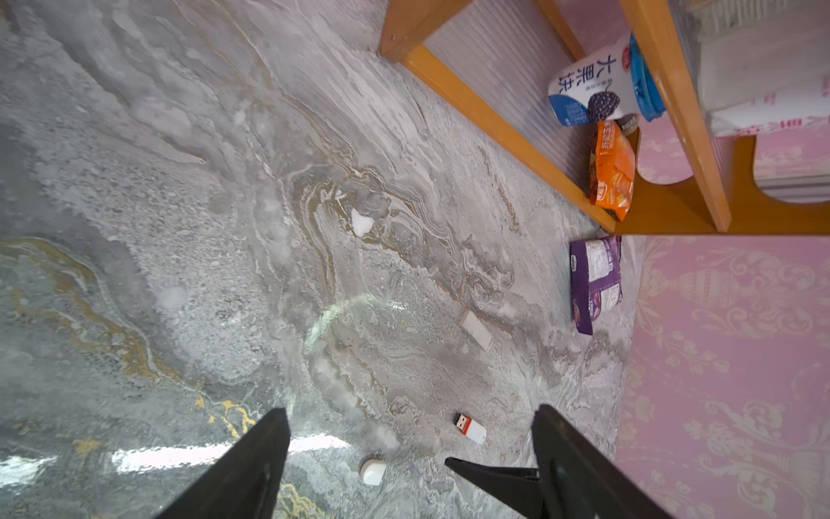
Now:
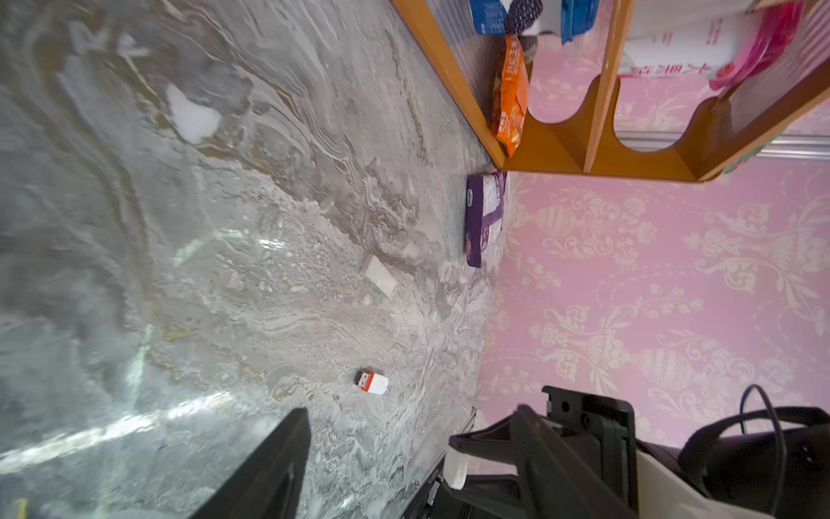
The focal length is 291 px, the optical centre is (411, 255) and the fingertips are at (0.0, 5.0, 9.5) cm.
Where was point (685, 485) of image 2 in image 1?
out of view
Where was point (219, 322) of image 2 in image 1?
[363, 344]
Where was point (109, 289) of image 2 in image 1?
[317, 314]
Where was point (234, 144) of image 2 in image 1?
[379, 235]
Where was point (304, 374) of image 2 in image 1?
[412, 399]
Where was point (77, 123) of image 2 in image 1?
[317, 232]
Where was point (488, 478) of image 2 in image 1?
out of view
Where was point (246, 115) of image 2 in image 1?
[386, 218]
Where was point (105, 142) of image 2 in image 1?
[325, 240]
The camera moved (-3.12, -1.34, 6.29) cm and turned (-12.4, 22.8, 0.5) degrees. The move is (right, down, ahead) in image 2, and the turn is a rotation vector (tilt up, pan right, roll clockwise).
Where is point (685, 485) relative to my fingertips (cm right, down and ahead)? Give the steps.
In image 1: out of view, so can't triangulate
Depth ~ 13.7 cm
Right of the camera ~ 12.9 cm
Down from the camera ~ 10.2 cm
Offset = (right, down, depth) - fingertips = (12.9, 10.2, 13.7) - (0.0, 5.0, 9.5) = (12.9, 5.2, 4.2) cm
Between the fingers? no
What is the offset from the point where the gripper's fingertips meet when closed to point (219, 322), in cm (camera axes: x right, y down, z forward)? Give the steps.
In image 1: (363, 344)
Lens distortion: small, but non-square pixels can throw off triangulation
Depth ~ 15.3 cm
Right of the camera ~ -10.1 cm
Down from the camera ~ 3.3 cm
Offset = (right, down, depth) - fingertips = (-10.1, 3.3, 15.3) - (0.0, 5.0, 9.5) = (-10.1, -1.7, 5.8) cm
Between the fingers? no
